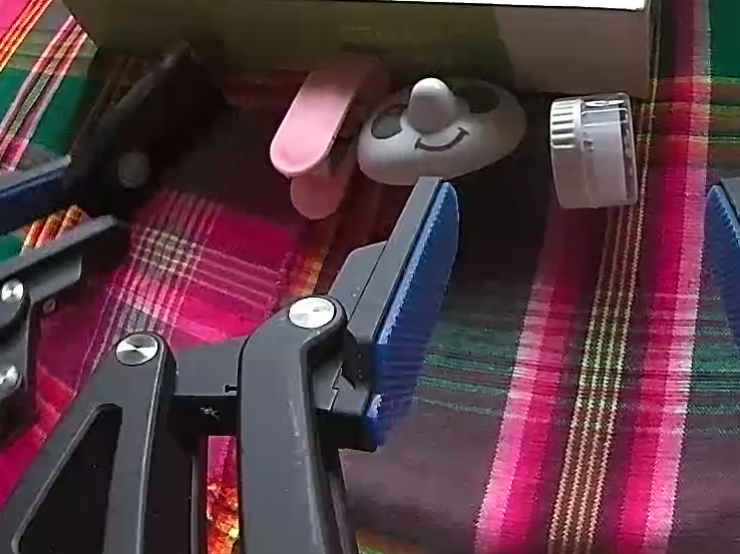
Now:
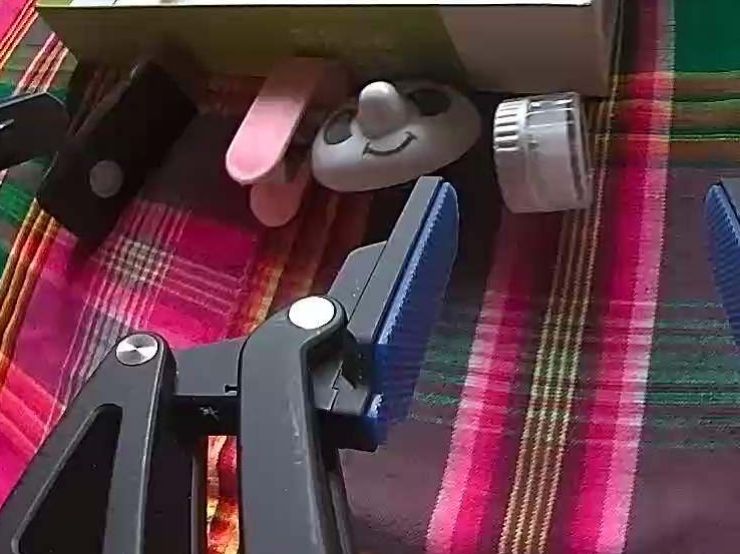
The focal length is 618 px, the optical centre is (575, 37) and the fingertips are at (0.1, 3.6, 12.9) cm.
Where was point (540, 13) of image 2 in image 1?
[595, 16]
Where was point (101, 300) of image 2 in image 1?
[126, 291]
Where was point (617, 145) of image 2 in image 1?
[658, 145]
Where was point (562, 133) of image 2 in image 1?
[615, 133]
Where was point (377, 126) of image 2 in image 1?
[429, 122]
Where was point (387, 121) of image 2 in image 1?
[439, 117]
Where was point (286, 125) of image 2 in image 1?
[332, 119]
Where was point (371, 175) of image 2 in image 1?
[421, 169]
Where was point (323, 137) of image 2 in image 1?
[370, 131]
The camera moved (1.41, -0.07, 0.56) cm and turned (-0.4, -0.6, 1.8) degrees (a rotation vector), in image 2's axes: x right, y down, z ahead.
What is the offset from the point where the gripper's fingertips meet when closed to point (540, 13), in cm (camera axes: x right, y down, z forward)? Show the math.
In image 1: (595, 16)
Lens distortion: small
Without the rotation = (595, 16) rotated by (0.4, 0.6, -1.8) degrees = (601, 11)
Shift in x = 601 - 540 = 61 px
Pixels from centre = 601 - 575 = 26 px
Depth = (focal length × move right - pixels from centre × move ahead) / shift = (618 × 1.41 - 26 × 0.56) / 61 = (871.38 - 14.56) / 61 = 856.82 / 61 = 14.0 cm
Right of the camera = (x - centre x) × depth / focal length = (540 - 575) × 14.0 / 618 = -0.8 cm
Down from the camera = (y - centre y) × depth / focal length = (13 - 37) × 14.0 / 618 = -0.5 cm
Offset = (right, down, depth) - fingertips = (-0.8, -0.5, 14.0) - (0.1, 3.6, 12.9) = (-0.9, -4.1, 1.1) cm
Between the fingers? no
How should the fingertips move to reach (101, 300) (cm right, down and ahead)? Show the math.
In image 1: (126, 291)
Lens distortion: too large to triangulate
Depth by eye ≈ 13.7 cm
Right of the camera ≈ -14.8 cm
Down from the camera ≈ 8.2 cm
Offset = (right, down, depth) - fingertips = (-14.8, 8.2, 13.7) - (0.1, 3.6, 12.9) = (-14.9, 4.6, 0.8) cm
Between the fingers? no
